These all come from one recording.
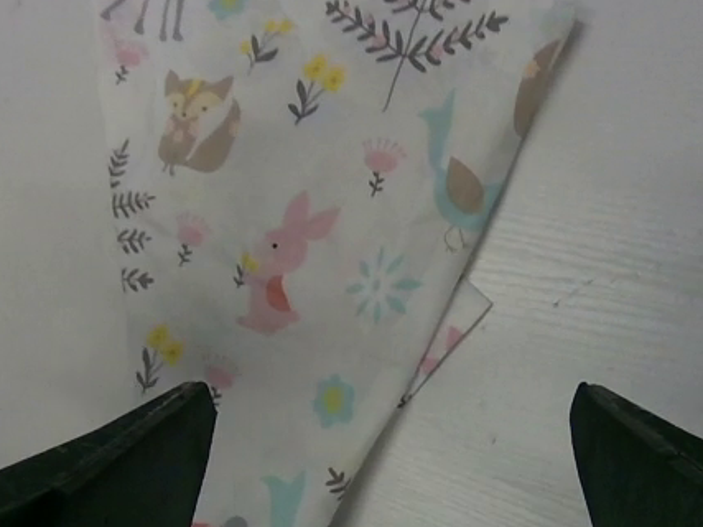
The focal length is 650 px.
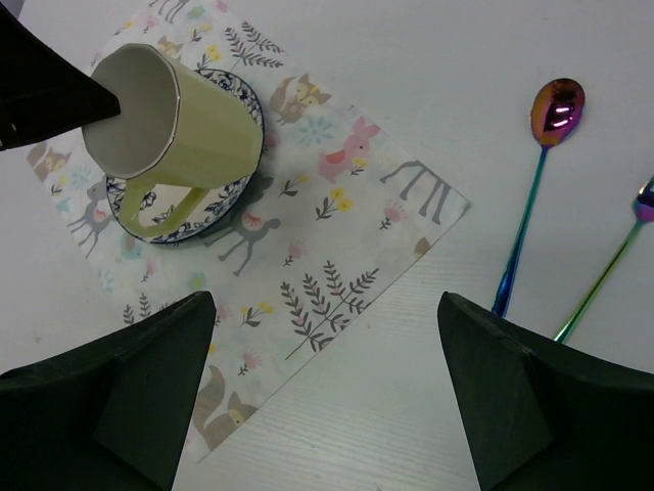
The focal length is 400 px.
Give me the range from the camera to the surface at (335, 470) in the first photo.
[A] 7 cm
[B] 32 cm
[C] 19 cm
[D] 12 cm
B
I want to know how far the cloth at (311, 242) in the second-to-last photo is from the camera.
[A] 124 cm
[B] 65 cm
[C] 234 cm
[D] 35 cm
D
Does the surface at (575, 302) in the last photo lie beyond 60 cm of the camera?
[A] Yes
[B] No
B
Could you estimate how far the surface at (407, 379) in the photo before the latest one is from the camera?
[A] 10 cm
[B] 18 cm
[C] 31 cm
C
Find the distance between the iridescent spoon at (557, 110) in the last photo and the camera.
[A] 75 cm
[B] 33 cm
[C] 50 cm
B
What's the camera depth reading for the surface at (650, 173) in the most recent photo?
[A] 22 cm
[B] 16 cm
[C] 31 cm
C
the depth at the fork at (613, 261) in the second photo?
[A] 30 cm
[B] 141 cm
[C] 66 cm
A
